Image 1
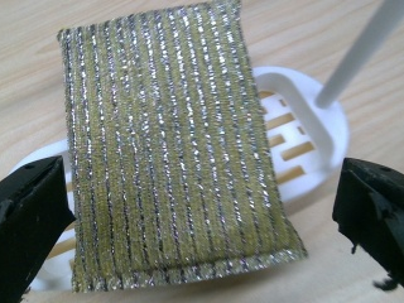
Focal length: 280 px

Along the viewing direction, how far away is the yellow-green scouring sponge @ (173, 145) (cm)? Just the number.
11.4
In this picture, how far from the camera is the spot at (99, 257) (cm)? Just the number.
10.2
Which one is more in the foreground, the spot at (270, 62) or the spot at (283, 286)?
spot at (283, 286)
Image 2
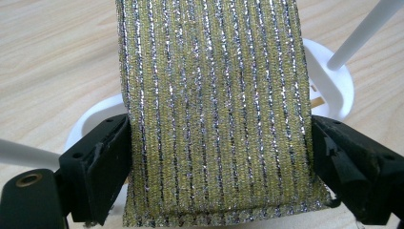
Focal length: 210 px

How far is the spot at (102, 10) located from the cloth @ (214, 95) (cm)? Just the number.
15.2
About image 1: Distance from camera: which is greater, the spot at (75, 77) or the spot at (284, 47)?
spot at (284, 47)
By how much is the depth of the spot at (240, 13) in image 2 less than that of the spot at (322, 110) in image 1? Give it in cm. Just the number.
4.1
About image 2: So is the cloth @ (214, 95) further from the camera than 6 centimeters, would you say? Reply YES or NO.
YES.
